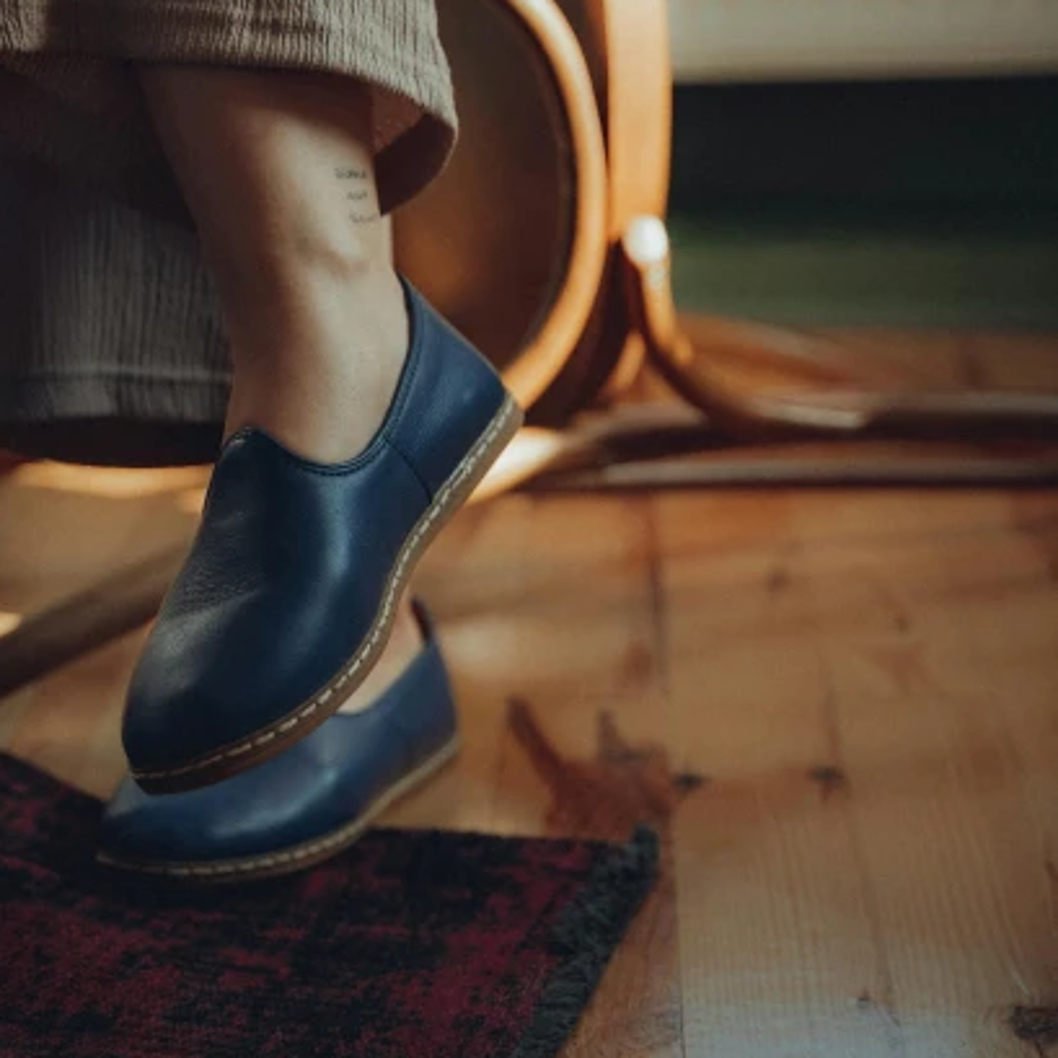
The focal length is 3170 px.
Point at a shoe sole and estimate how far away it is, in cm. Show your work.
Position in the image: (376, 635)
Edges: (179, 790), (521, 412)
Size in pixels = √((521 - 179)² + (790 - 412)²) = 510 px
Physical size ≈ 19.8 cm
Depth = focal length · physical size / size in pixels = 3170 · 19.8 / 510 = 123.1 cm
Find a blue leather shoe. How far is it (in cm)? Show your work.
Position in the image: (309, 570)
Edges: (138, 782), (474, 353)
Size in pixels = √((474 - 138)² + (782 - 353)²) = 545 px
Physical size ≈ 21.2 cm
Depth = focal length · physical size / size in pixels = 3170 · 21.2 / 545 = 123.3 cm
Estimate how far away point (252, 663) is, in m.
1.203
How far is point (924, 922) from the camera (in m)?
1.257
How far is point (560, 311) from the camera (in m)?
1.637
